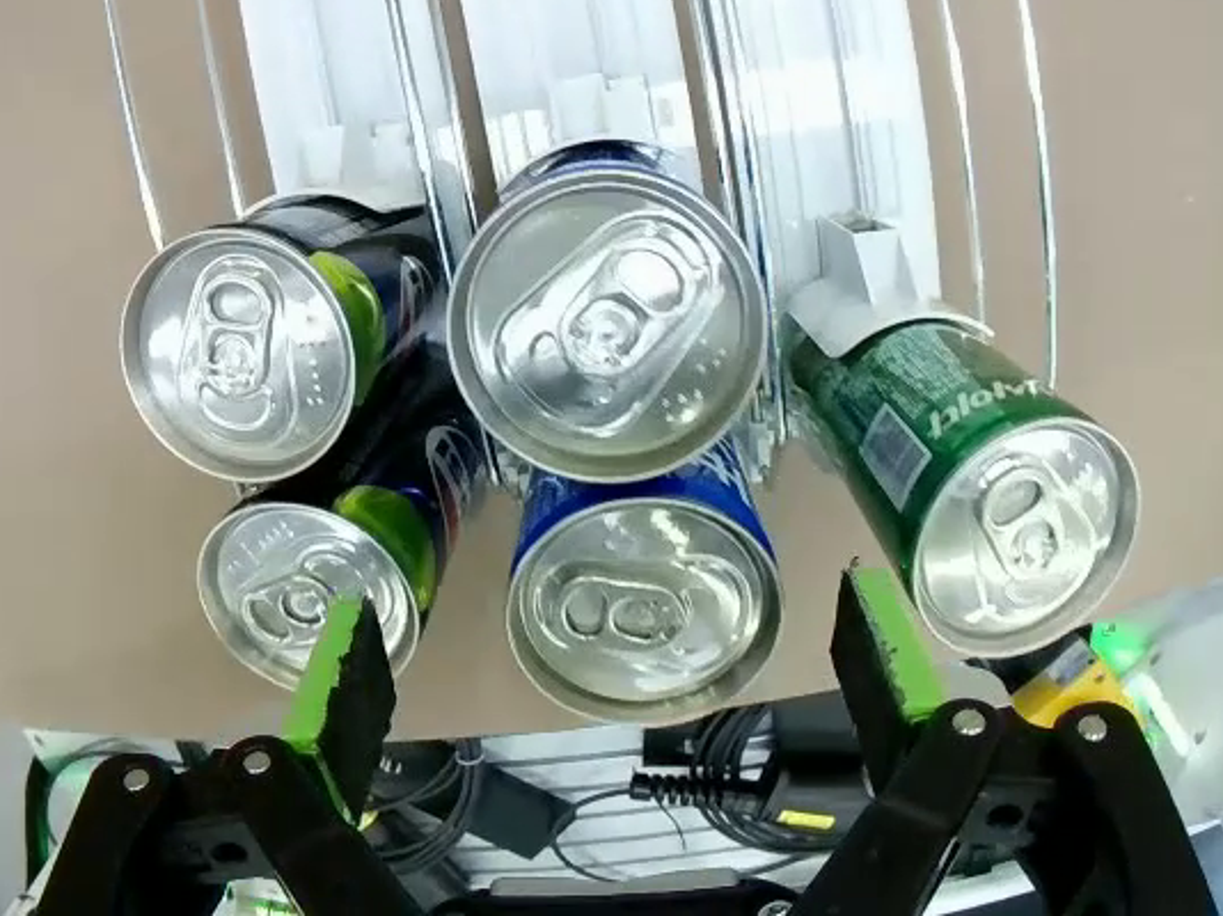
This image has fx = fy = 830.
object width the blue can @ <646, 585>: 5 centimetres.
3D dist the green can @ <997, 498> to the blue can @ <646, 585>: 7 centimetres.
